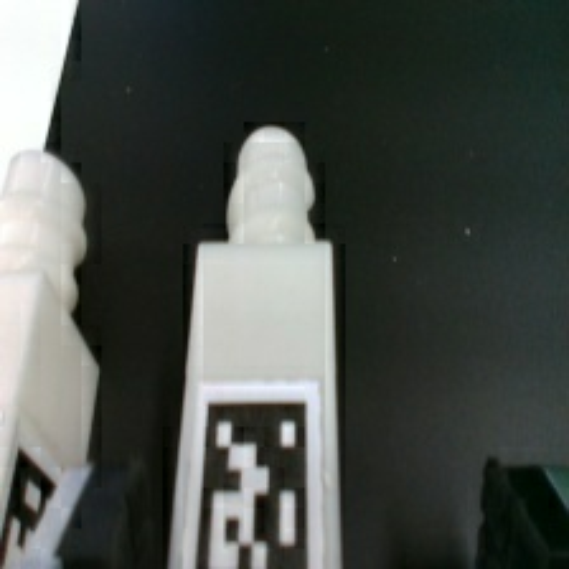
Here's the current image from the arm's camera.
Q1. Which of the two, the leg at pixel column 262, row 356 or the spot at column 405, row 463, is further from the camera?
A1. The spot at column 405, row 463

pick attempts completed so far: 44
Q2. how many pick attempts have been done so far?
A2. 44 pick attempts have been completed so far.

Q3. When you look at this picture and think about how far things are from the camera, which would you say is nearer, the spot at column 361, row 67 or the spot at column 113, row 374?
A3. The spot at column 113, row 374

Q4. For this image, is the spot at column 422, row 306 less than 0.2 metres away from the camera? Return a boolean.
A4. True

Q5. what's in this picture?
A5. two white plastic pieces with ridged, rounded ends and black and white printed tags are lying on a dark surface.

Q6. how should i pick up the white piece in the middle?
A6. grip it by the flat sides of its square body and avoid scuffing the printed tag.

